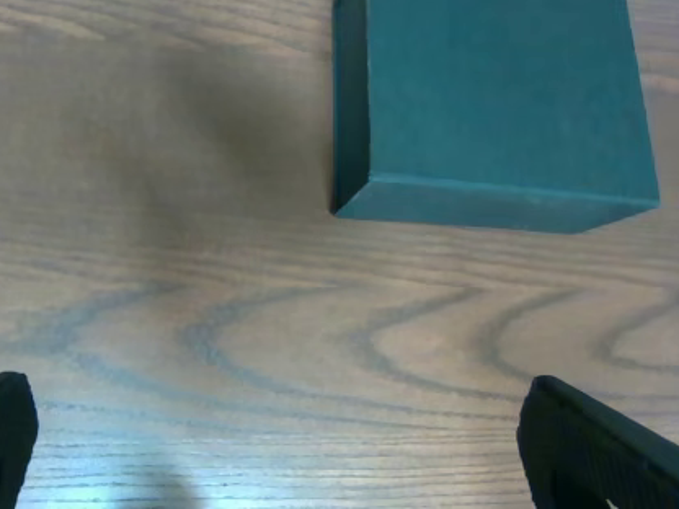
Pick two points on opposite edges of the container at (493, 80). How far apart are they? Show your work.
Actual span ≈ 21.3 cm
Edge pixels: (333, 73), (642, 95)
Span in the image = √((642 − 333)² + (95 − 73)²) = 310 px
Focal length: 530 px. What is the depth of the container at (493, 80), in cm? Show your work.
Distance = focal length × actual span / span in the image = 530 × 21.3 / 310 = 36.4 cm
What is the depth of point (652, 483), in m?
0.061
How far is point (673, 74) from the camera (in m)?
0.481
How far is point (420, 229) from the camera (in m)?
0.395
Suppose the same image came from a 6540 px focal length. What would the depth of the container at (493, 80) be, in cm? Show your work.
Distance = focal length × actual span / span in the image = 6540 × 21.3 / 310 = 449.4 cm
